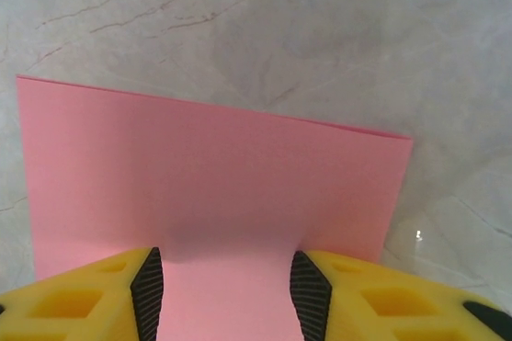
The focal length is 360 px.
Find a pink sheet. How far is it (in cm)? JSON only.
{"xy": [230, 187], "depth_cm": 8.8}
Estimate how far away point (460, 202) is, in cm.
7.8
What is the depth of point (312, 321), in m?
0.079
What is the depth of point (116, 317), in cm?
6.0
